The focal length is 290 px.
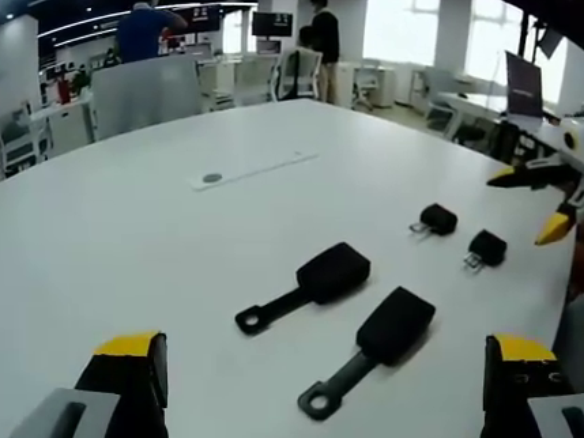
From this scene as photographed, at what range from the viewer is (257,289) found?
31.9cm

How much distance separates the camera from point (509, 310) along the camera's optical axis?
26.0 centimetres

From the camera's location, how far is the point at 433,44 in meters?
3.831

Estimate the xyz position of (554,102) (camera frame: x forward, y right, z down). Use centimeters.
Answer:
(262.4, 381.2, -164.5)

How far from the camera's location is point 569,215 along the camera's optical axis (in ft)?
0.617

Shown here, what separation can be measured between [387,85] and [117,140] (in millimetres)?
4974

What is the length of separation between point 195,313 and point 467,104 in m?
2.416

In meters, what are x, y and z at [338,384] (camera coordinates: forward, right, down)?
(0.218, 0.036, 0.144)

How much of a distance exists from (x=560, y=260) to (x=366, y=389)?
0.390 metres

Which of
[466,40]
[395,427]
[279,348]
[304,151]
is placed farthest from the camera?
[466,40]

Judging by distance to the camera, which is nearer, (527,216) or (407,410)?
(407,410)

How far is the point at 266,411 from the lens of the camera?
200 millimetres

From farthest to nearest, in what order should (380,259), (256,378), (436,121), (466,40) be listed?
(466,40)
(436,121)
(380,259)
(256,378)

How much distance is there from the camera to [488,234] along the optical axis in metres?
0.344

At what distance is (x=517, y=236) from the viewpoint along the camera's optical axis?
37.6 centimetres

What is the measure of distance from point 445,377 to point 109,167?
762 mm

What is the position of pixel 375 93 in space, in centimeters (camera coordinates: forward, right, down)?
(466.8, 146.8, -226.1)

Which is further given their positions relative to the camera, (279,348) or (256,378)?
(279,348)

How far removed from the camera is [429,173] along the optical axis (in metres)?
0.576

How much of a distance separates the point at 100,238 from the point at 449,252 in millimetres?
526

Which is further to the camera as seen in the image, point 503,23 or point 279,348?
point 503,23

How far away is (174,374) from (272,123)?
0.799 meters

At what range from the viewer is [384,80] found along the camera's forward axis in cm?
457.9
